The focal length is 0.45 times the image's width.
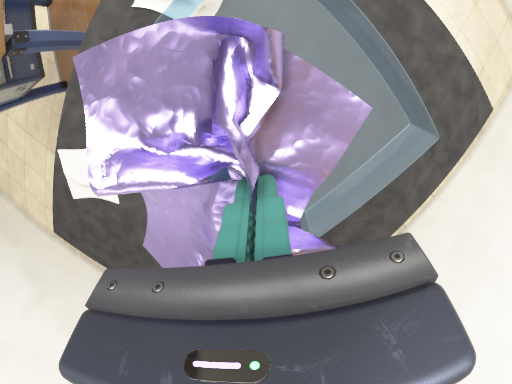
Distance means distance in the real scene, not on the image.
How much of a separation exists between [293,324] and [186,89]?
13.1cm

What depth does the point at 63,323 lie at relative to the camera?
1120 mm

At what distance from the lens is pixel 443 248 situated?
3.336 feet

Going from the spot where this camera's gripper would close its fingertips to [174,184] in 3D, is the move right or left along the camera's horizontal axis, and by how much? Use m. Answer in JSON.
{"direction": "left", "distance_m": 0.050}

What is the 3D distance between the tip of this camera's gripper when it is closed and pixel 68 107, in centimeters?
47.4

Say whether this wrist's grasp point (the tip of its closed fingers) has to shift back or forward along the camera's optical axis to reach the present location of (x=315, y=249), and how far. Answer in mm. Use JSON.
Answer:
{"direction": "back", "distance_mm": 21}

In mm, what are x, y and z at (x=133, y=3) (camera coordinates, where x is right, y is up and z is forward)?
(-208, 320, 256)

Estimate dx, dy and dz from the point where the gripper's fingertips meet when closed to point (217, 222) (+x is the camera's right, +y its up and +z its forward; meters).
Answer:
(-0.032, -0.026, 0.026)

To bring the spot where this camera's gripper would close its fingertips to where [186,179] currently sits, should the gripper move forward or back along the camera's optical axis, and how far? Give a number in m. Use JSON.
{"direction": "back", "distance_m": 0.021}

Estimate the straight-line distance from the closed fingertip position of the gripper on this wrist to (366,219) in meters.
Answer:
0.40

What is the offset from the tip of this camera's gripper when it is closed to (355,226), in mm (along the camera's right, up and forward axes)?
(219, -78, 320)

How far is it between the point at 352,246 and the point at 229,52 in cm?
10.1

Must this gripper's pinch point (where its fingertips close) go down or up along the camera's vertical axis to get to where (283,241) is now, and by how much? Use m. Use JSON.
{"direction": "down", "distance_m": 0.021}

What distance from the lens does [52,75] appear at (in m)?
0.89

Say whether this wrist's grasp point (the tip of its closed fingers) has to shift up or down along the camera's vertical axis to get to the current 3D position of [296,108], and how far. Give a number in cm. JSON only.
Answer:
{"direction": "up", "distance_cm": 4.9}

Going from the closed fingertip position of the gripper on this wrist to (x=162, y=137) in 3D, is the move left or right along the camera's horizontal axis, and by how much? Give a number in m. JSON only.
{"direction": "left", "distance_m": 0.061}

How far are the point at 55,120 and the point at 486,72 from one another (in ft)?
9.22

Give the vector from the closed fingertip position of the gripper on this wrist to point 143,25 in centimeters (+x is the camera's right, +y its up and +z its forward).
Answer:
(-19.0, 27.8, 12.9)

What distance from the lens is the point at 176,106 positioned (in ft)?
0.43

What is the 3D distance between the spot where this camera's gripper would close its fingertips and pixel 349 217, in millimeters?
371
